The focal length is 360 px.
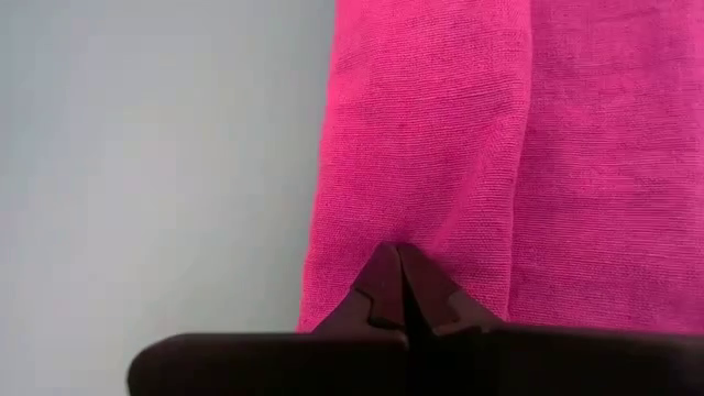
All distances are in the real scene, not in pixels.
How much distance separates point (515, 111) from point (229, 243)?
0.12 metres

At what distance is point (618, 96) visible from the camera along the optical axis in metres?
0.12

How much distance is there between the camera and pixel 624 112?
0.12 metres

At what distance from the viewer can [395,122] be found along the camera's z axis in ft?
0.40

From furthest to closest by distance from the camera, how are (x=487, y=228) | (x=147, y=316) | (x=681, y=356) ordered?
(x=147, y=316) → (x=487, y=228) → (x=681, y=356)

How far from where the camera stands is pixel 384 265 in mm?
88

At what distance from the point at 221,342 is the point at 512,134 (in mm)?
99

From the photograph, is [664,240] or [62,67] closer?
[664,240]

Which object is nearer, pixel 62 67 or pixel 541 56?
pixel 541 56

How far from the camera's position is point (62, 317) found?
0.505ft

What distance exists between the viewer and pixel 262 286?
14.3 cm

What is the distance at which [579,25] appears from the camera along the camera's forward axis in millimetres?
131

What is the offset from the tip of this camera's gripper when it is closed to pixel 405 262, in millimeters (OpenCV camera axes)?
(2, -3, -19)

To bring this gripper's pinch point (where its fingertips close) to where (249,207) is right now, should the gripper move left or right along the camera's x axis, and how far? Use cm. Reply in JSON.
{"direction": "left", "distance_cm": 5.4}

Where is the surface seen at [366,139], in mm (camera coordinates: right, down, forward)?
(4, -21, 123)

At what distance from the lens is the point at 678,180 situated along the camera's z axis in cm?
11.3

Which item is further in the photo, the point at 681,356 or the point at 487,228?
the point at 487,228

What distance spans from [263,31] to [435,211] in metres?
0.11

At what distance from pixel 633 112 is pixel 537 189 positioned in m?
0.04

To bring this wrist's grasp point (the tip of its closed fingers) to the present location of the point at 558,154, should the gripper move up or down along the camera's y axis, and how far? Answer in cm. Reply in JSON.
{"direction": "up", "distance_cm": 3.4}

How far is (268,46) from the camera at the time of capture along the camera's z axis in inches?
6.22

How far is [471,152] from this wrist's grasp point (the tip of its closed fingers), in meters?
0.04

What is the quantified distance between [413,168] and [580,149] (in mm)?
59

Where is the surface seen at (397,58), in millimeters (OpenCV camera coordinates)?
(15, -48, 123)

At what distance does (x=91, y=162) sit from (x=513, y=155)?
183 millimetres

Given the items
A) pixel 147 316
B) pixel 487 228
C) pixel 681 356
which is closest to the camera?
pixel 681 356

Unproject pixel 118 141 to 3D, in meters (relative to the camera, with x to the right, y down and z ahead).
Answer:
(-0.112, -0.028, 0.168)
